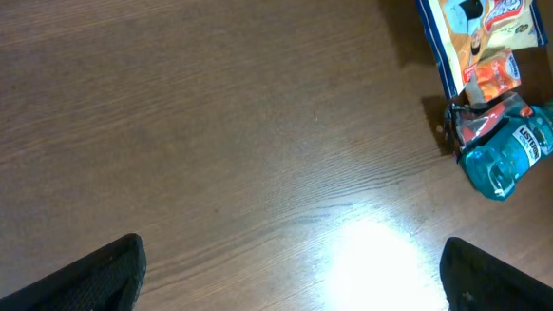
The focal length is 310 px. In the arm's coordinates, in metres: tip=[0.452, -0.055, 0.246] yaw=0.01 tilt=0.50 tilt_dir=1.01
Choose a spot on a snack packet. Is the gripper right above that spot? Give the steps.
Snack packet: at (481, 19)
Going straight down, the gripper lands at: (226, 167)
Gap right in the picture ~ 0.264 m
Gap up in the picture ~ 0.162 m
Picture right, in the arm's axes = (cos(yaw), sin(yaw)) = (cos(0.01), sin(0.01)) = (1.000, 0.010)
Picture up, in the arm's axes = (-sin(yaw), cos(yaw)) = (-0.010, 1.000)
Move = gap right * picture right + gap up * picture up = 0.264 * (1.000, 0.010) + 0.162 * (-0.010, 1.000) = (0.262, 0.165) m
New position = tip + move = (0.452, -0.055) + (0.262, 0.165) = (0.714, 0.110) m
Length of the move = sqrt(0.262**2 + 0.165**2) = 0.310 m
Lined up (within 0.02 m)? 0.310 >= 0.02, so no
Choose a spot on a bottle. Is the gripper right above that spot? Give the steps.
Bottle: at (496, 164)
Going straight down, the gripper lands at: (226, 167)
Gap right in the picture ~ 0.337 m
Gap up in the picture ~ 0.000 m
Picture right, in the arm's axes = (cos(yaw), sin(yaw)) = (cos(0.01), sin(0.01)) = (1.000, 0.010)
Picture up, in the arm's axes = (-sin(yaw), cos(yaw)) = (-0.010, 1.000)
Move = gap right * picture right + gap up * picture up = 0.337 * (1.000, 0.010) + 0.000 * (-0.010, 1.000) = (0.337, 0.003) m
New position = tip + move = (0.452, -0.055) + (0.337, 0.003) = (0.789, -0.052) m
Length of the move = sqrt(0.337**2 + 0.003**2) = 0.337 m
Lined up (within 0.02 m)? 0.337 >= 0.02, so no
